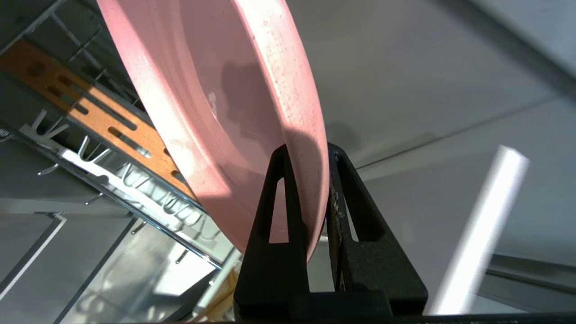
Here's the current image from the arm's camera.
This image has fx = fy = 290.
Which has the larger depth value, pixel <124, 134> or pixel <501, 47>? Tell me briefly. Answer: Looks like pixel <124, 134>.
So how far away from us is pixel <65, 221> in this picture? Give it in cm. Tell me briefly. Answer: It's about 54 centimetres away.
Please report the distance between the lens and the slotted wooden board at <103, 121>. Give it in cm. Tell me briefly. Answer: Around 38 centimetres.
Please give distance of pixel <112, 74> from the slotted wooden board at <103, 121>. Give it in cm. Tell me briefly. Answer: approx 12 centimetres
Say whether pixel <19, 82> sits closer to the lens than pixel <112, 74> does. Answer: yes
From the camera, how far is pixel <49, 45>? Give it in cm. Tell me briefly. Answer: 39 centimetres, roughly.
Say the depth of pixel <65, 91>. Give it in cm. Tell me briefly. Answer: Maybe 38 centimetres.
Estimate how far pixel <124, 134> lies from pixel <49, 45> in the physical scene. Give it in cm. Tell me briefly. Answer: Approximately 17 centimetres.
